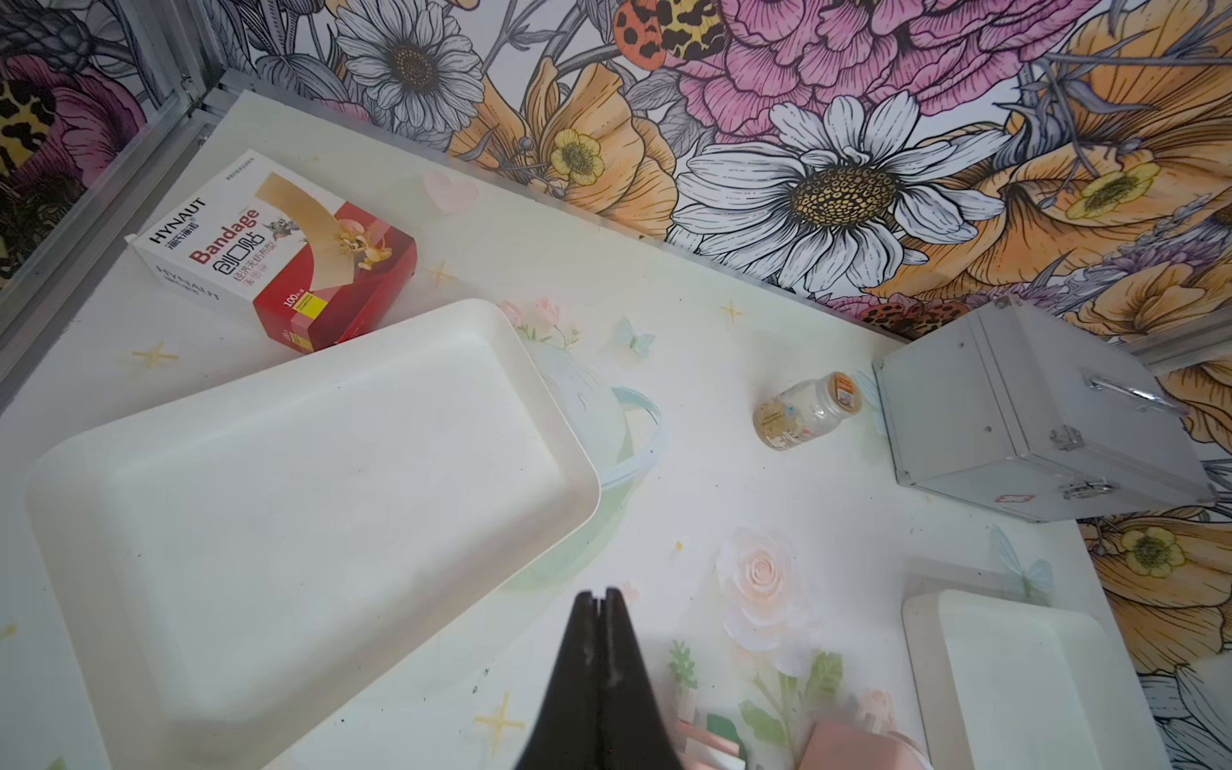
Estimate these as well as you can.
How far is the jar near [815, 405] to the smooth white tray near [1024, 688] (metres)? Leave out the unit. 0.383
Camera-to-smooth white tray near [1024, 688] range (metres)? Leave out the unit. 0.457
